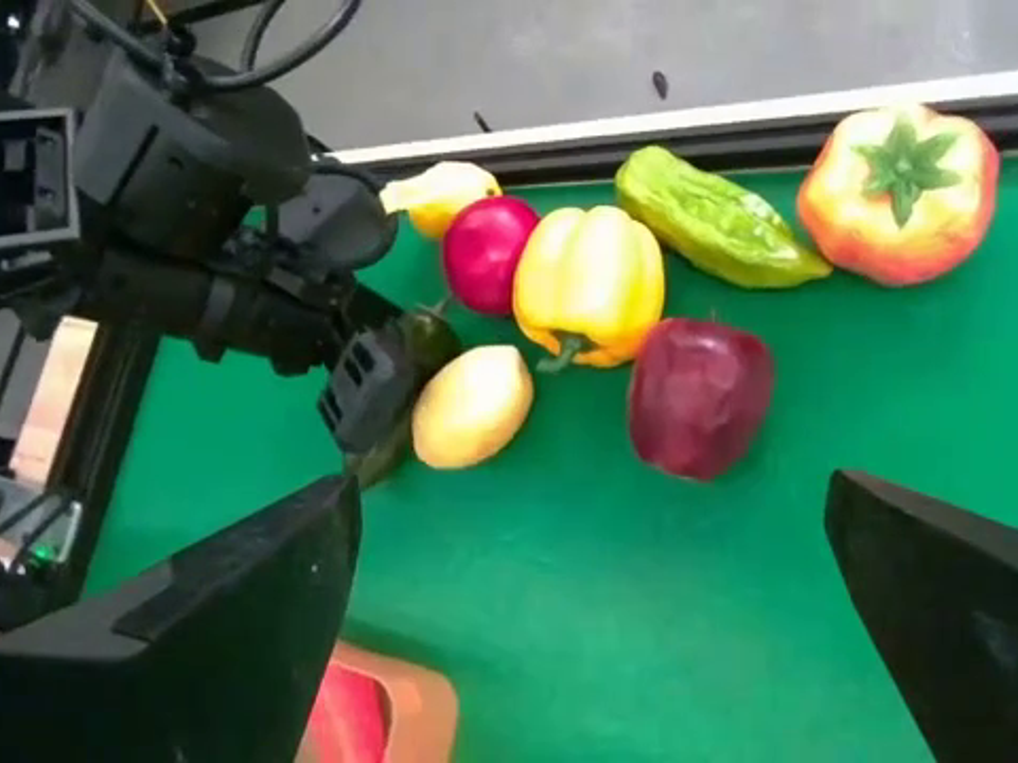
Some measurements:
Planning a pinch grasp on the dark red apple near [703, 397]: how wide is it (inches)?
2.5 inches
To pick up the light green vegetable near [720, 217], how wide is it across (inches)?
1.8 inches
Tell me if the yellow pepper near [588, 280] is wider than 5 inches. True or false?
false
Figure out the length of the light green vegetable near [720, 217]. [inches]
5.0 inches
What's the length of the vector from the orange-red tomato near [902, 196] to the yellow pepper near [588, 280] (inches)?
5.6 inches
